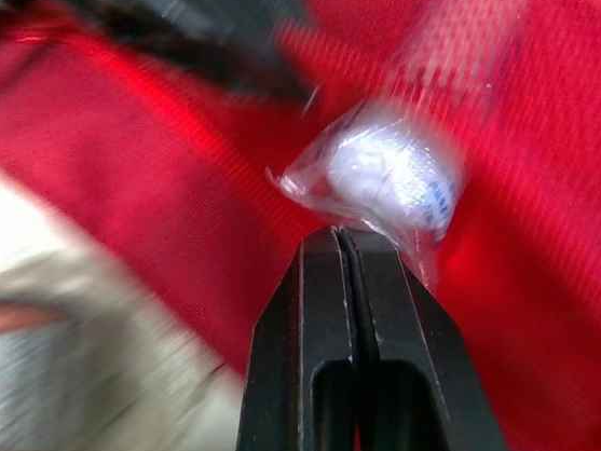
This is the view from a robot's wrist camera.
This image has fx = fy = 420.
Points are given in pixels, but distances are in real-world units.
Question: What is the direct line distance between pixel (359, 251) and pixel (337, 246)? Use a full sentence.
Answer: The segment joining pixel (359, 251) and pixel (337, 246) has a length of 0.004 m.

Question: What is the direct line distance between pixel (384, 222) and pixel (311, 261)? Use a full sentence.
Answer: The segment joining pixel (384, 222) and pixel (311, 261) has a length of 0.031 m.

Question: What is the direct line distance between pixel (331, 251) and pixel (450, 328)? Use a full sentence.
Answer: The segment joining pixel (331, 251) and pixel (450, 328) has a length of 0.022 m.

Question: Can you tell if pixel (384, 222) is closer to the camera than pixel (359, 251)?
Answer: No.

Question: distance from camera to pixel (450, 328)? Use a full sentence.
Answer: From the viewpoint of this photo, pixel (450, 328) is 0.064 m away.

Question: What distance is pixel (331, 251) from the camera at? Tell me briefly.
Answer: Along the camera's viewing axis, pixel (331, 251) is 0.072 m out.

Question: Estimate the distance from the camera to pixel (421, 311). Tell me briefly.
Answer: Pixel (421, 311) lies at roughly 0.065 m from the camera.

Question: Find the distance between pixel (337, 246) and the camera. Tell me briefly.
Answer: Along the camera's viewing axis, pixel (337, 246) is 0.074 m out.

